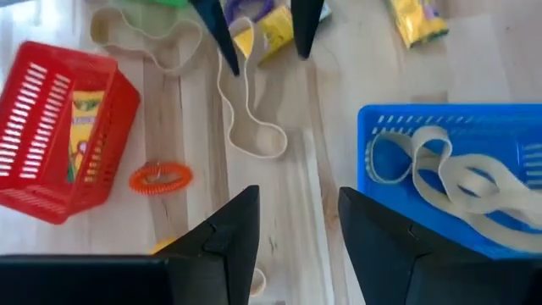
Compared with the jaws, the red basket at pixel [63, 127] is off to the left.
Along the gripper's pointing direction, the red basket at pixel [63, 127] lies ahead of the fingertips by 202 mm.
